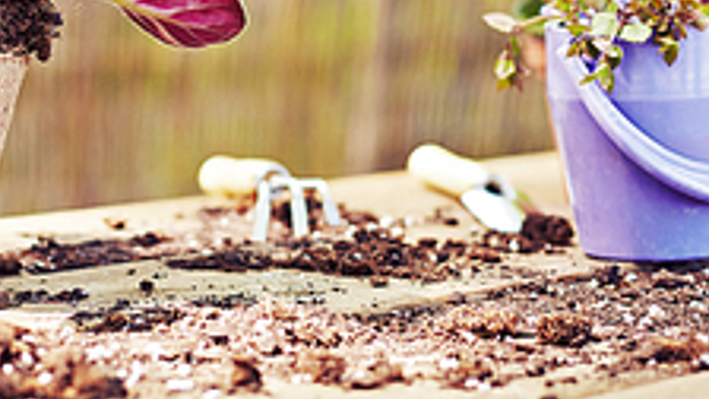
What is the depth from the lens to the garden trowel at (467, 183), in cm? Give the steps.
Opposite edges: (413, 149), (523, 222)
Actual span across the view ≈ 6.2 cm
Apparent span = √((523 − 413)² + (222 − 149)²) = 132 px
Focal length ≈ 3060 px
Distance from the camera = focal length × actual span ÷ apparent span = 3060 × 6.2 ÷ 132 = 143.7 cm
